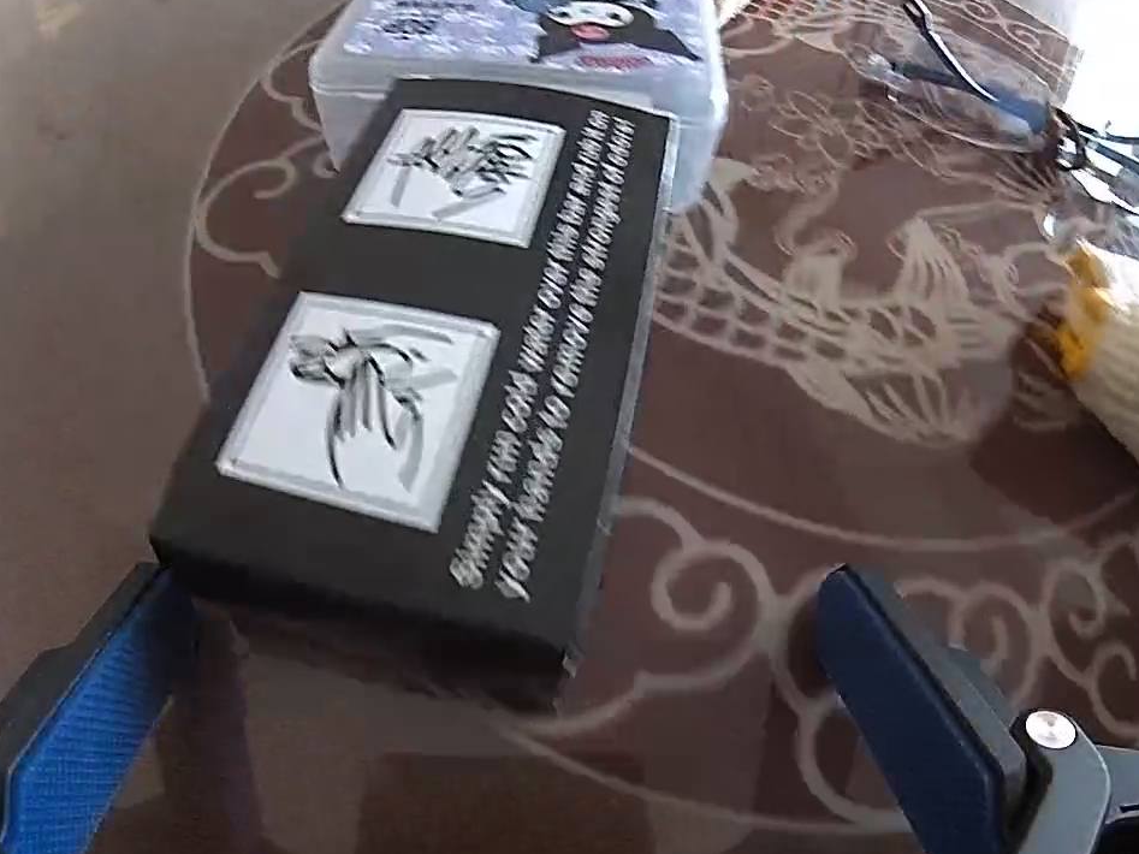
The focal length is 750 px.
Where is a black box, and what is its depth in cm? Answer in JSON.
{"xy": [401, 466], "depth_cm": 9.9}
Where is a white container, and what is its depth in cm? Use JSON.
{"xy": [641, 42], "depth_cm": 16.2}
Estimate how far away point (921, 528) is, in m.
0.127
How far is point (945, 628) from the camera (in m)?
0.115
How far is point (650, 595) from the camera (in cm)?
12.3
